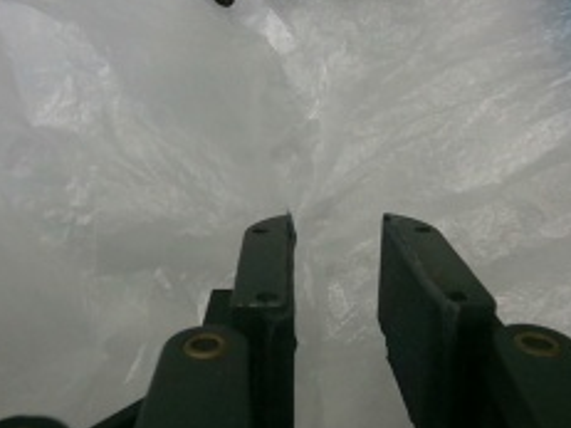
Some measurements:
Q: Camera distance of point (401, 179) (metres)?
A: Roughly 0.131 metres from the viewpoint.
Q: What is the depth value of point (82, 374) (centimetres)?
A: Point (82, 374) sits about 11.0 centimetres away.
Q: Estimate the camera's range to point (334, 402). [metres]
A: It's roughly 0.105 metres from the lens.
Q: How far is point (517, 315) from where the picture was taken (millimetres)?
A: Close to 115 millimetres.
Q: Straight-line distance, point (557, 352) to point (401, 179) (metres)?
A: My estimate is 0.068 metres.
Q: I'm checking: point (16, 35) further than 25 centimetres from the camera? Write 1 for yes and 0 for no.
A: 0
